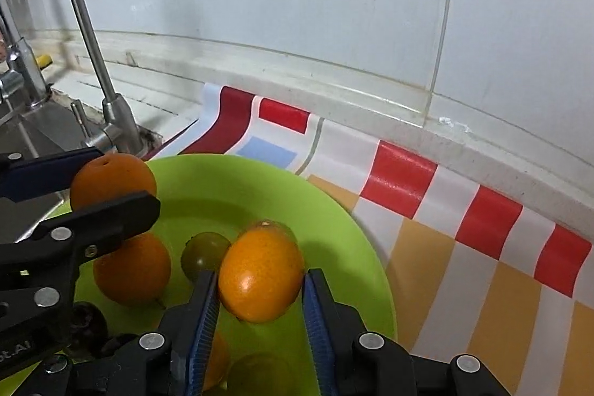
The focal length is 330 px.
**Would the tap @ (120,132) be on the right or left hand side of a person facing the camera head-on?**
right

**From the viewpoint of someone standing in front of the camera but facing toward the lens, on which side, left or right, does the tap sit relative to the larger orange @ (260,280)?**
right

**Which way does the smaller orange @ (131,275) travel if it's shoved outward, away from the photo's middle, right or left?**
left

**Judging sizes from this photo as if everything were the same distance away, would you overestimate or underestimate the size of the tap relative to the smaller orange @ (131,275)?**
underestimate

**Stretching a string straight from the camera to each, which of the tap or the larger orange @ (260,280) needs more string?**
the tap

**Which way, right or left, would the smaller orange @ (131,275) travel in the picture if someone kicked it straight at the larger orange @ (260,280)?**
right

